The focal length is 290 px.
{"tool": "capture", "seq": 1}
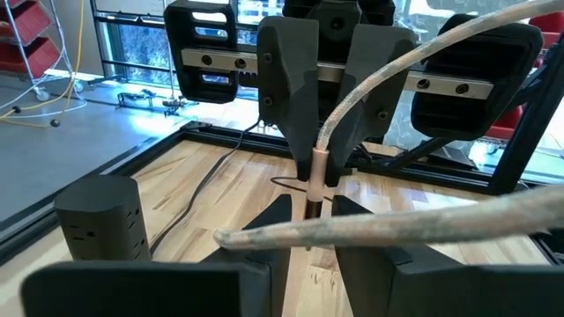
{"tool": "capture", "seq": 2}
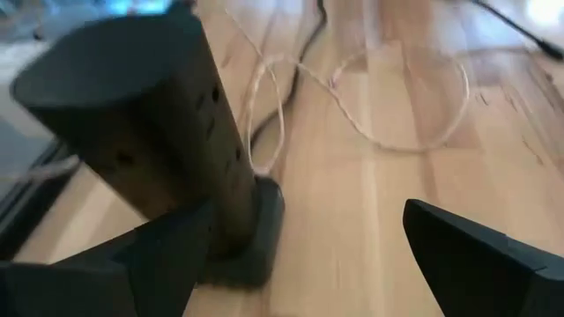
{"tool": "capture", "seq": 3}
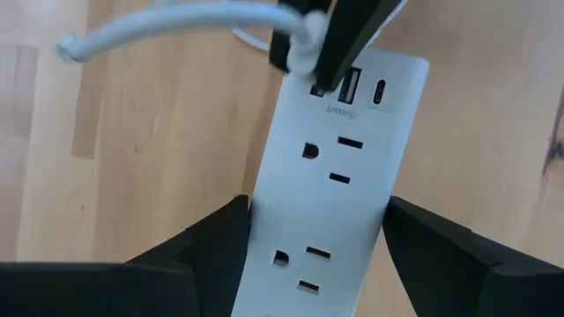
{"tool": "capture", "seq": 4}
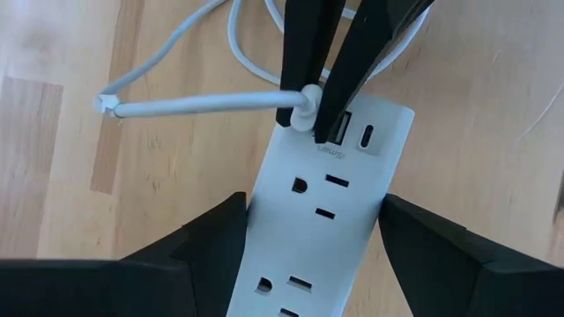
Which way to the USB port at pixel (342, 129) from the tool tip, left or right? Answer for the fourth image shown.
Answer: Right
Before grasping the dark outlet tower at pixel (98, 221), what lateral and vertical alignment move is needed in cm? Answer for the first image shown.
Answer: 17.5 cm left, 7.9 cm down
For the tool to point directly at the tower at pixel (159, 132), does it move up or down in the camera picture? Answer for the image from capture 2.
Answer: Up
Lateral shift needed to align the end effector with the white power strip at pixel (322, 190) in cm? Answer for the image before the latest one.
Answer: 0.2 cm right
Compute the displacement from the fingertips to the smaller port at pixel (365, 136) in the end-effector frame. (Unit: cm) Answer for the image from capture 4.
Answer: 1.9 cm right, 2.9 cm up, 0.1 cm forward
